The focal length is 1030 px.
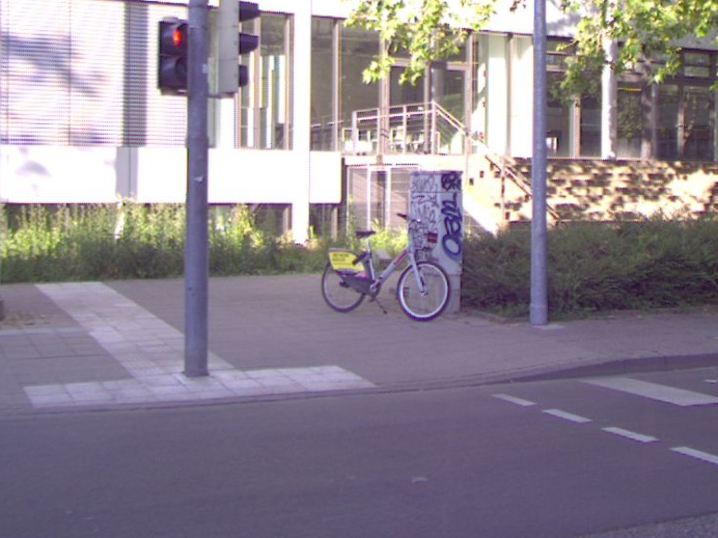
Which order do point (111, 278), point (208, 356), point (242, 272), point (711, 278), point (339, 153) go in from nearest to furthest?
point (208, 356) < point (711, 278) < point (111, 278) < point (242, 272) < point (339, 153)

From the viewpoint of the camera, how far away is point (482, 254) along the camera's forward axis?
1227 cm

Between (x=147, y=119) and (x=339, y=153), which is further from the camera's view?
(x=339, y=153)

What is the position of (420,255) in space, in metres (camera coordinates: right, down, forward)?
(0.69, -0.16, 11.61)

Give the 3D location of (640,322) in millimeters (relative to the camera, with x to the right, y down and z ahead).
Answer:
(3061, 555, 11229)

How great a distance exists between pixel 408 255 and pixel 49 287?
4.99 meters

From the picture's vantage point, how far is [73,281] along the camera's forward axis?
46.6 feet

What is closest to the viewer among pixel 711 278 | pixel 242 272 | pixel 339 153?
pixel 711 278

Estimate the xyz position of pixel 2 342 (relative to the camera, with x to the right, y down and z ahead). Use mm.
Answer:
(-3331, 649, 9754)

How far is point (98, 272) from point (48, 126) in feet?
26.0

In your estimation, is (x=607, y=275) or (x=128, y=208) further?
(x=128, y=208)

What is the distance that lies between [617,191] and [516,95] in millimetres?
7072

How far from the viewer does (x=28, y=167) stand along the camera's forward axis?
837 inches

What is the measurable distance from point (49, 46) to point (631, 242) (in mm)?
13465

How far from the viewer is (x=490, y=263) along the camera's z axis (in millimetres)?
12125

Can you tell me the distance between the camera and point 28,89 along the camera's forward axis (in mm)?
21282

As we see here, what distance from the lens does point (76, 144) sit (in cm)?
2165

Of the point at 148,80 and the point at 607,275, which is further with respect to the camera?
the point at 148,80

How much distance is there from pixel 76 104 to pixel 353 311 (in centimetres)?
1206

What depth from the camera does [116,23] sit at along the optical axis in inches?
863

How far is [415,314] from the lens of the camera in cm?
1153

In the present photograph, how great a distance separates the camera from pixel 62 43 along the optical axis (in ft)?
70.6

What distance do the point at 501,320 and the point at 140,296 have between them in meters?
4.53
